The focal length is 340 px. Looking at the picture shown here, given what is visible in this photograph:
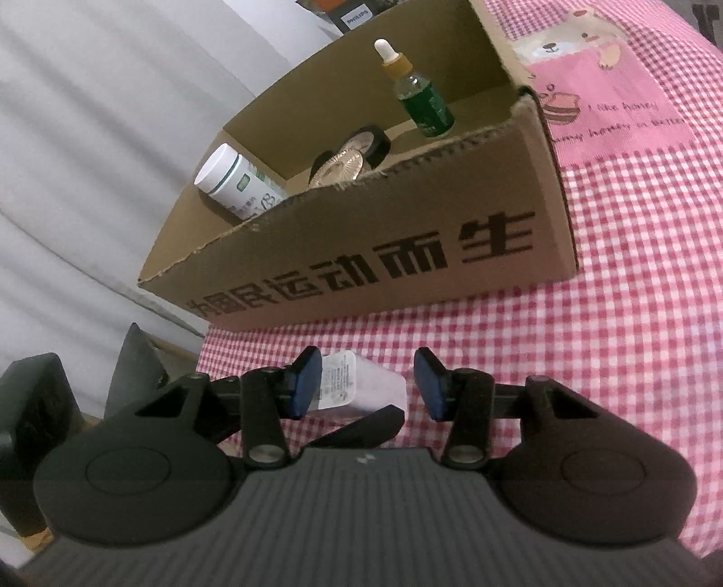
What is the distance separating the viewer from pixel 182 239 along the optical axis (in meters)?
0.293

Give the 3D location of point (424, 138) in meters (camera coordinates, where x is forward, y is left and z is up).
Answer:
(0.284, -0.052, 0.124)

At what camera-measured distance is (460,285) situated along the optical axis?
0.565ft

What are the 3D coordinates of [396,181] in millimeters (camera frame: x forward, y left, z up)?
(110, -10, 32)

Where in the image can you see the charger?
(359,384)

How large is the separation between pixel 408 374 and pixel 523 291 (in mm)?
80

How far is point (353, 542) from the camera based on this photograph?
3.7 centimetres

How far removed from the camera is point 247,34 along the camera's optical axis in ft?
3.534

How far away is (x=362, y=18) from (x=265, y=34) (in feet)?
1.640

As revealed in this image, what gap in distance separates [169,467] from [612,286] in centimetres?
18.6

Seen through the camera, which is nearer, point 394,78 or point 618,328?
point 618,328

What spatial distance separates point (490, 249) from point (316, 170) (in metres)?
0.258

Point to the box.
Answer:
[407,239]

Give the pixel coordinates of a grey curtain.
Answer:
[91, 113]

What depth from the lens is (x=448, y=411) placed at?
0.299ft

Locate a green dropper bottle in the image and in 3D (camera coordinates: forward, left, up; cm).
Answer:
(423,97), at (23.9, -4.5, 14.2)

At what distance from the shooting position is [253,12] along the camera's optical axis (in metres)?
1.058

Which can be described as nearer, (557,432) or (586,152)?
(557,432)

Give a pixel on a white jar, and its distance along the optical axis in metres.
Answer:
(235, 183), 0.297 metres

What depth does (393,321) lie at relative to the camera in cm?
21.3

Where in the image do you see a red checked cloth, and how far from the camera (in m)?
(610,325), 0.130 m

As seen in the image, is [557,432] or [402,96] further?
[402,96]

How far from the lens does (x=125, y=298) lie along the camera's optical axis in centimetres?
89.1
